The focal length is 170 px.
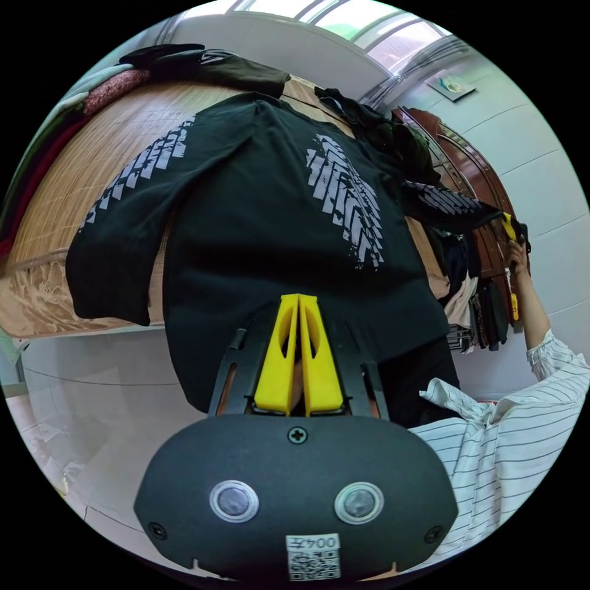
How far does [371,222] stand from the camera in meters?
0.319

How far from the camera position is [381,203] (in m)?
0.378

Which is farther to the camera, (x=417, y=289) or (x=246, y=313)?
(x=417, y=289)

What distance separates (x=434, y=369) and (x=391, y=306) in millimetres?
170

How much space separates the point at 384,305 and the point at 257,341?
0.960 ft

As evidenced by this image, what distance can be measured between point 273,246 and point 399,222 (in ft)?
1.332

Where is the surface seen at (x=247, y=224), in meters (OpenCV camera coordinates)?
(-0.060, -0.091, 0.192)

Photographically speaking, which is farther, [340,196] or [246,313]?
[340,196]

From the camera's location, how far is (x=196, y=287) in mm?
161

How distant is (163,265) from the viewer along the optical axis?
15.4 centimetres

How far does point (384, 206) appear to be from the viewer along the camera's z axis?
38.4 cm

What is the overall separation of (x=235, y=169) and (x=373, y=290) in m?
0.303

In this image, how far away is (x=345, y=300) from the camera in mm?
267

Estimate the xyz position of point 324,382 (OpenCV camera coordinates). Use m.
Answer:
(0.011, 0.035, 0.069)

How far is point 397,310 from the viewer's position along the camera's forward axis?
31.9cm

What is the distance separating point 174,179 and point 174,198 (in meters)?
0.048

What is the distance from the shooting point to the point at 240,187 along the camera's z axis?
19.6 cm

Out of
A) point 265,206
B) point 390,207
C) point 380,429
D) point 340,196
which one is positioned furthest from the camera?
point 390,207

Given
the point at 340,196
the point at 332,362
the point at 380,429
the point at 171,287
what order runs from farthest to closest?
the point at 340,196
the point at 171,287
the point at 332,362
the point at 380,429

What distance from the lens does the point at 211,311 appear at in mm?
164

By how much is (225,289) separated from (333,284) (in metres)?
0.153

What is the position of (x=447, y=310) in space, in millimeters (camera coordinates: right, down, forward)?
(819, 56, 750)

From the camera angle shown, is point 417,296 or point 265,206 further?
point 417,296
